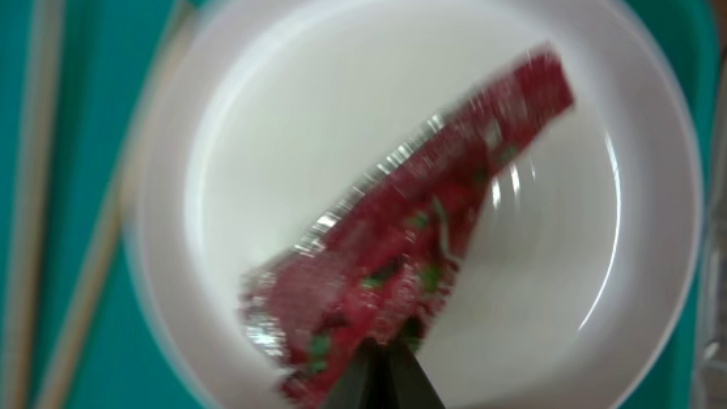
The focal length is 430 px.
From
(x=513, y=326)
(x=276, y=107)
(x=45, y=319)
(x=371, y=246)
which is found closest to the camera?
(x=371, y=246)

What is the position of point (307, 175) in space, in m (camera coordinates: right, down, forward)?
(-0.021, -0.011, 0.161)

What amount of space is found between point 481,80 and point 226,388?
0.466 feet

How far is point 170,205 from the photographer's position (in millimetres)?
163

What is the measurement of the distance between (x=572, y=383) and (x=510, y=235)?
0.051 metres

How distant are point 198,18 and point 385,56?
8.6 centimetres

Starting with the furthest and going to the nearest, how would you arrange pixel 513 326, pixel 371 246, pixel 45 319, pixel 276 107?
pixel 45 319 > pixel 276 107 > pixel 513 326 > pixel 371 246

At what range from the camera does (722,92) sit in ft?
0.443

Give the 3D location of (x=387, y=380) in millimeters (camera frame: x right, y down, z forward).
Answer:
(4, 32, 77)

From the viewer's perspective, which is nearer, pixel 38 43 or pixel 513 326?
pixel 513 326

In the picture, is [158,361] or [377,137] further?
[158,361]

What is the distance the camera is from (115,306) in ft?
0.604

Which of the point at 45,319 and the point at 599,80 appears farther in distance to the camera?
the point at 45,319

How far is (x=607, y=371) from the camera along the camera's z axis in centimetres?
12.9

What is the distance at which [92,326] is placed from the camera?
18.5 centimetres

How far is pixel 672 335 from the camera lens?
0.423 feet

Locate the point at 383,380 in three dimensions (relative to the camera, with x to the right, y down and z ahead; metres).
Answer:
(0.004, 0.033, 0.080)

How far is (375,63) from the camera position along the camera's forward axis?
15.5 cm

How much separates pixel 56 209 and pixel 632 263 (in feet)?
0.758

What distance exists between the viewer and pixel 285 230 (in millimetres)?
162

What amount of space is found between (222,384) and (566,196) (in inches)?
5.37

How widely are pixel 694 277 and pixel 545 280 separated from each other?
47 mm

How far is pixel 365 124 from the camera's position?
157 mm
